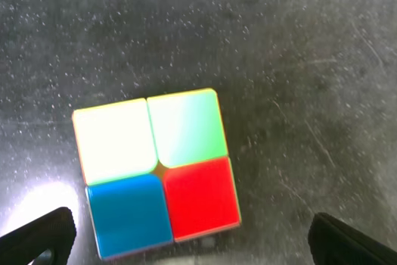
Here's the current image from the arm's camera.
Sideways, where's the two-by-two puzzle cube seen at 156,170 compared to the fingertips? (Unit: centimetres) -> 1.3 to the left
